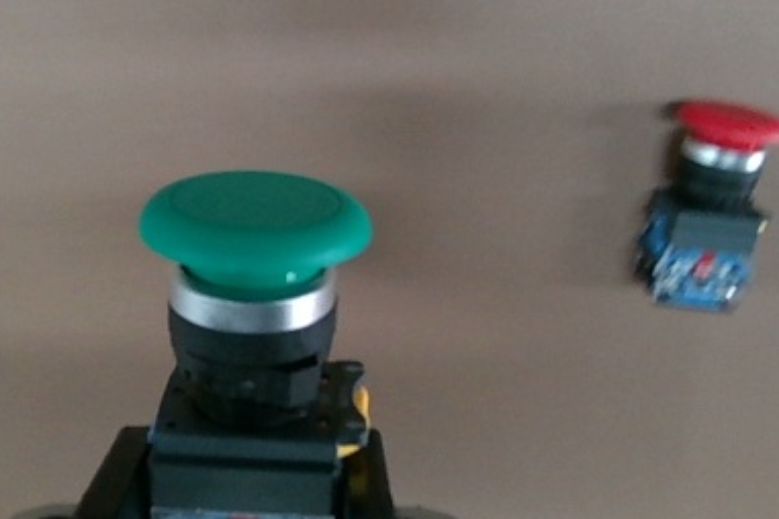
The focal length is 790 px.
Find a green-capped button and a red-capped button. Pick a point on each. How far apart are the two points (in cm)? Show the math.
Green-capped button: at (256, 236), depth ≈ 13.0 cm
Red-capped button: at (716, 123), depth ≈ 29.2 cm
Gap across the image ≈ 16.4 cm
Depth gap = 29.2 - 13.0 = 16.2 cm
Straight-line distance = √(gap across the image² + depth gap²) = √(16.4² + 16.2²) = 23.1 cm
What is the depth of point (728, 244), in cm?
30.2
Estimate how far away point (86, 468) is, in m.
0.40
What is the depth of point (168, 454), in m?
0.14
